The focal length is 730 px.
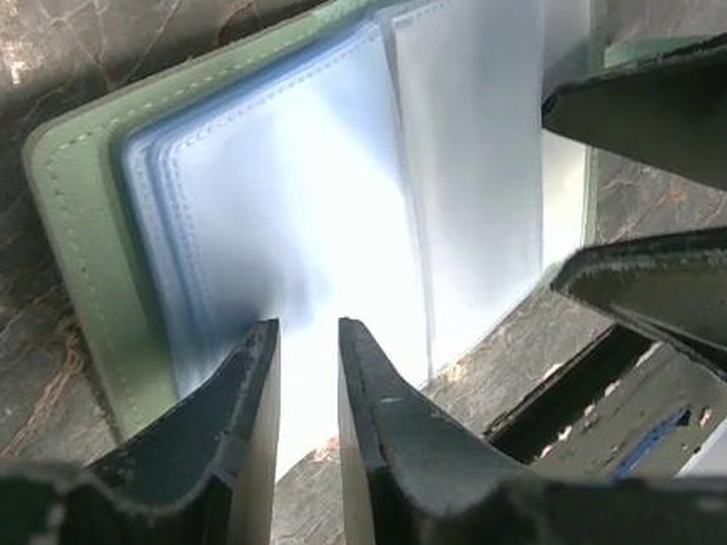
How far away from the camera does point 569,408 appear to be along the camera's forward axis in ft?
0.964

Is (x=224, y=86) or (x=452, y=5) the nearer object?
(x=224, y=86)

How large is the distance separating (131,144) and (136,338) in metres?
0.037

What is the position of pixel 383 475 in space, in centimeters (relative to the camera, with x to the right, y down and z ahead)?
(0.2, 2.1, 7.5)

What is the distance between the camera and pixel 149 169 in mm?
120

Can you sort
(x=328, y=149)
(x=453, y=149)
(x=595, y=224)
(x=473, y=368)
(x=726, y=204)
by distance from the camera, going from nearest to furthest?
(x=328, y=149) → (x=453, y=149) → (x=473, y=368) → (x=595, y=224) → (x=726, y=204)

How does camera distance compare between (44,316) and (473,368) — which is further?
(473,368)

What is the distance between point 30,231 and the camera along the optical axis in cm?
11.4

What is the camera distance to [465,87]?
0.559ft

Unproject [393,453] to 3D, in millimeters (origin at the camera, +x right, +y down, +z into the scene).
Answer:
(3, 20, 82)

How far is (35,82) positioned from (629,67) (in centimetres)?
13.6

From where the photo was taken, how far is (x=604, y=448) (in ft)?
1.061

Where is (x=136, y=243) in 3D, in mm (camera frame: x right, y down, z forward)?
(-40, -5, 126)

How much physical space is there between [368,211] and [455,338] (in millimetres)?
59

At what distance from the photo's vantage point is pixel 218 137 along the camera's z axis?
0.128 meters

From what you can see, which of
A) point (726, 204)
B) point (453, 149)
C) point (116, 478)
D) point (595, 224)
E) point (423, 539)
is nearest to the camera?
point (423, 539)

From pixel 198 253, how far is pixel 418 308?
7.2 centimetres

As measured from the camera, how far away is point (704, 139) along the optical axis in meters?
0.189

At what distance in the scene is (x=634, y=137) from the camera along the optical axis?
0.624ft

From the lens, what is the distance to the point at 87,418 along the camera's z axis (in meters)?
0.135

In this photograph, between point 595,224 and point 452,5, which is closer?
point 452,5

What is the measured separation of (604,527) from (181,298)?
111 millimetres
